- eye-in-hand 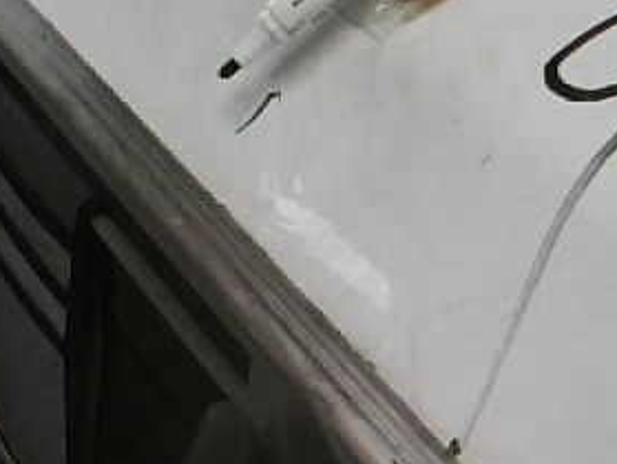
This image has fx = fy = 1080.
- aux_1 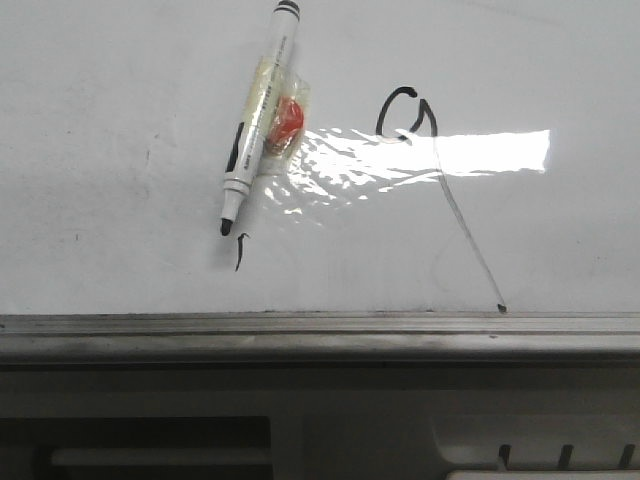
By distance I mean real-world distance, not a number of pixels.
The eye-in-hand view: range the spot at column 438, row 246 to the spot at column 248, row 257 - 0.063m
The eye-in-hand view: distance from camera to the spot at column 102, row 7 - 0.409m
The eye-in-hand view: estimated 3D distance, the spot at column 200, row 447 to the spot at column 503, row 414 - 0.194m
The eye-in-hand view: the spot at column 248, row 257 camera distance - 0.337m
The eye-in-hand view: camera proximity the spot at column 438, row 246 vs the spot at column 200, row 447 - the spot at column 200, row 447
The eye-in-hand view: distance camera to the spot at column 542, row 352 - 0.281m
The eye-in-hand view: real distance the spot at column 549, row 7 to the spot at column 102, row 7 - 0.179m
